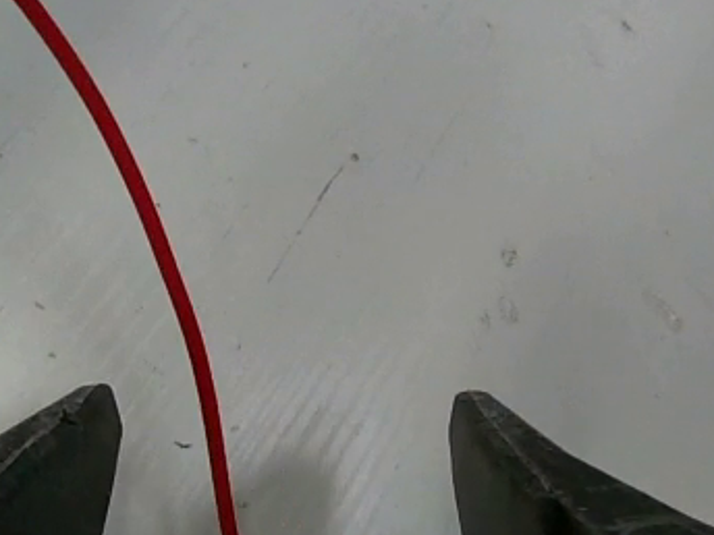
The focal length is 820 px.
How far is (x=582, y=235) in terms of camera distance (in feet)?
0.760

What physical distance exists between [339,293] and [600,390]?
0.251ft

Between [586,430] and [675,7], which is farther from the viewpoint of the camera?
[675,7]

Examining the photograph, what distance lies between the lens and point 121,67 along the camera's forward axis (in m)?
0.189

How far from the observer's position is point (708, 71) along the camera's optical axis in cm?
28.0

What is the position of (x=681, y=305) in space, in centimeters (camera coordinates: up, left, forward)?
(-1.1, -9.3, 23.9)

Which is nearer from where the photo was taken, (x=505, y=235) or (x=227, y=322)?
(x=227, y=322)

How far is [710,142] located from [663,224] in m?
0.042

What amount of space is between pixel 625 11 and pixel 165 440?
204mm

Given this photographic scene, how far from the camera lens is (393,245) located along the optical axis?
0.668 feet

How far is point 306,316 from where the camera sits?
0.187 metres

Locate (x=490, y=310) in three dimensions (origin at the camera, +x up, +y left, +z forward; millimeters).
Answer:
(-11, -34, 210)

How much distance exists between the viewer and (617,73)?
260mm

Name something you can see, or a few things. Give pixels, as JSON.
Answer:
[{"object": "cable", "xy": [169, 268]}]

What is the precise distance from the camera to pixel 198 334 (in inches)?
6.87

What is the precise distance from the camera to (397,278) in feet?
0.659

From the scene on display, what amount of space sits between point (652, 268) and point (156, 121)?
144 millimetres
